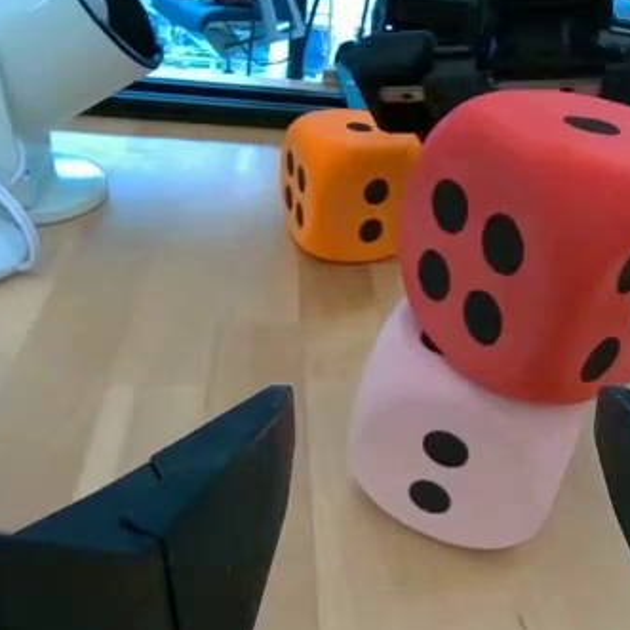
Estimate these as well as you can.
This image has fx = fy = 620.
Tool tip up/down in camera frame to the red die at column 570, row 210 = Up.
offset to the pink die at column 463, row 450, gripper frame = Right by 1.7 cm, then down by 6.3 cm, then forward by 8.5 cm.
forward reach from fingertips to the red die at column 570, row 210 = 4.7 cm.
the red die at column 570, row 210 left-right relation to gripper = Right.
